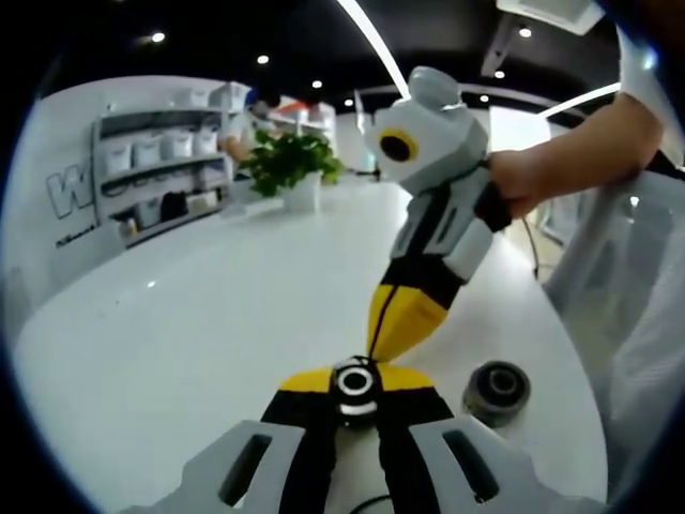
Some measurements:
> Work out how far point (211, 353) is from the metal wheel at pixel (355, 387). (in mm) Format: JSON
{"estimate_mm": 134}
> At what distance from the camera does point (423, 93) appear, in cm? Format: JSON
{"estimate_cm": 11.2}
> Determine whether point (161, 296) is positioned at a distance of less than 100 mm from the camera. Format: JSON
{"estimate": false}
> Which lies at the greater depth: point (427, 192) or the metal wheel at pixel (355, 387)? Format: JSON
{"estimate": "point (427, 192)"}
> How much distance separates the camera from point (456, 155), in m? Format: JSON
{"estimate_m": 0.116}
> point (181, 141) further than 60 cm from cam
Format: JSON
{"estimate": true}
